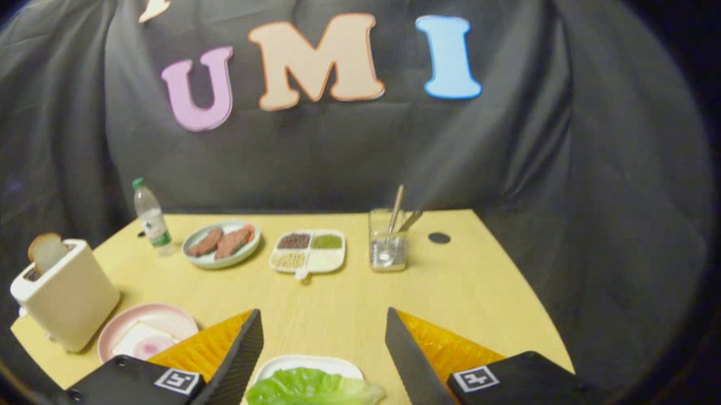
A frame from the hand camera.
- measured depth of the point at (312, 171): 800 millimetres
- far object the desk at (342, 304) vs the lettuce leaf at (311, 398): the desk
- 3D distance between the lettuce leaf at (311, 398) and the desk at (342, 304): 219 millimetres
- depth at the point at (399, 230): 491 millimetres
